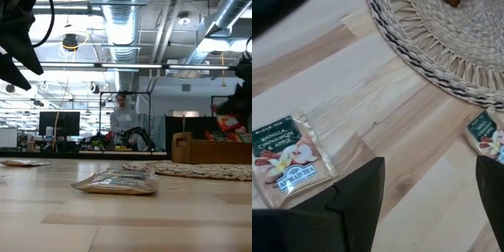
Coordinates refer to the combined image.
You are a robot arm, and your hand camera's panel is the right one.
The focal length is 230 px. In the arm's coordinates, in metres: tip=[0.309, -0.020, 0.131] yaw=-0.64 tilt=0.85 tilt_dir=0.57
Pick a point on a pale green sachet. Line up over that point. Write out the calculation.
Pale green sachet: pixel (281, 160)
Spot straight below the gripper: (371, 200)
Offset right in the picture ~ -0.087 m
Offset up in the picture ~ 0.031 m
Picture right, in the arm's axes = (cos(yaw), sin(yaw)) = (cos(-0.64), sin(-0.64)) = (0.802, -0.597)
Picture up, in the arm's axes = (-sin(yaw), cos(yaw)) = (0.597, 0.802)
Move = offset right * picture right + offset up * picture up = -0.087 * (0.802, -0.597) + 0.031 * (0.597, 0.802) = (-0.051, 0.077) m
New position = tip + move = (0.309, -0.020) + (-0.051, 0.077) = (0.258, 0.057) m
Length of the move = sqrt((-0.051)**2 + 0.077**2) = 0.092 m
Already lined up (within 0.02 m)? 0.092 >= 0.02, so no
